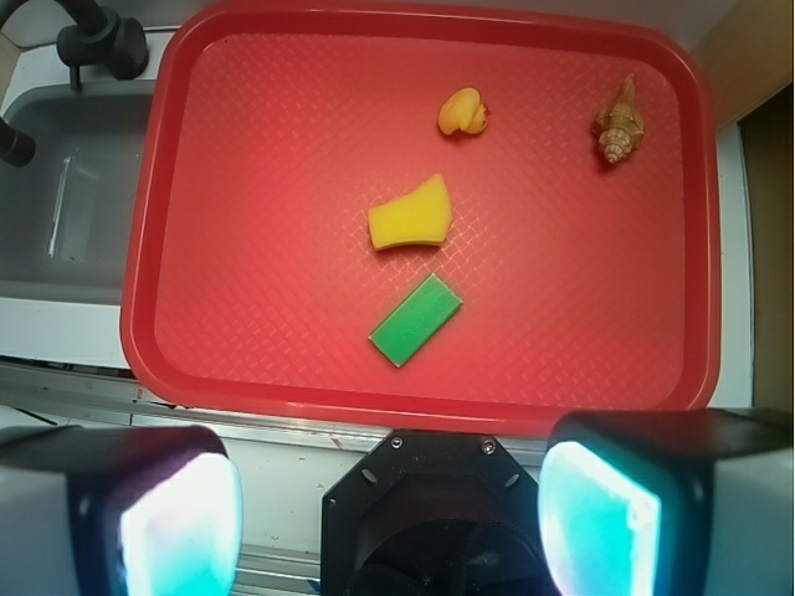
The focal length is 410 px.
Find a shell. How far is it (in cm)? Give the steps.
Location: (617, 126)
Endpoints: (595, 124), (641, 115)
Apparent size = √((641 − 595)² + (124 − 115)²) = 47 px
True size ≈ 3.0 cm
Depth = focal length × true size / apparent size = 410 × 3.0 / 47 = 26.2 cm
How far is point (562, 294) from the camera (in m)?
0.283
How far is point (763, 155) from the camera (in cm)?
27.8
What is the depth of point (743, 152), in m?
0.297
